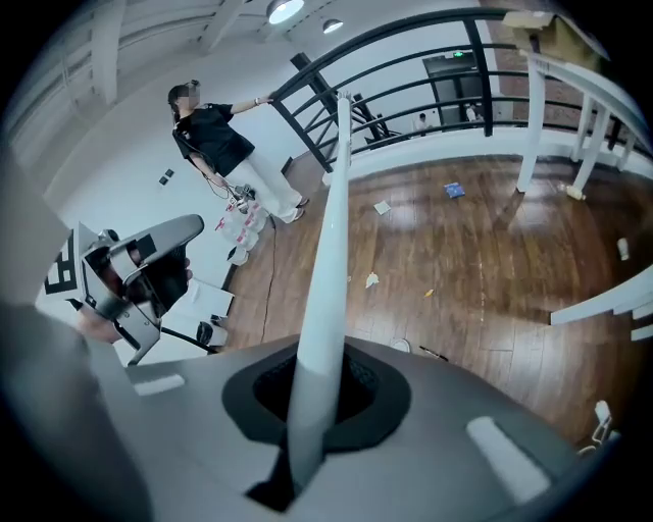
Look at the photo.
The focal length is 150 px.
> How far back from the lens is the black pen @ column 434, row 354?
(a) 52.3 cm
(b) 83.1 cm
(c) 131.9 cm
(a)
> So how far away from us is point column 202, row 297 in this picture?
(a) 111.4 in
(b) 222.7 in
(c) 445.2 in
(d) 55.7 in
(d)
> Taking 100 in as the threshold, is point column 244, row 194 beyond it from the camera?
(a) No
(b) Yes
(a)
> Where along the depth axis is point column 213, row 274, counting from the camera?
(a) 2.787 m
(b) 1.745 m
(b)
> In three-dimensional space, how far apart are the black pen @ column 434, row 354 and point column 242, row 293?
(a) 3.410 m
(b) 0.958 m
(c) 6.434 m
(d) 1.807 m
(d)
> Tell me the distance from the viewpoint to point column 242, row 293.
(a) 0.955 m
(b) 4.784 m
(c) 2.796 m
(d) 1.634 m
(d)
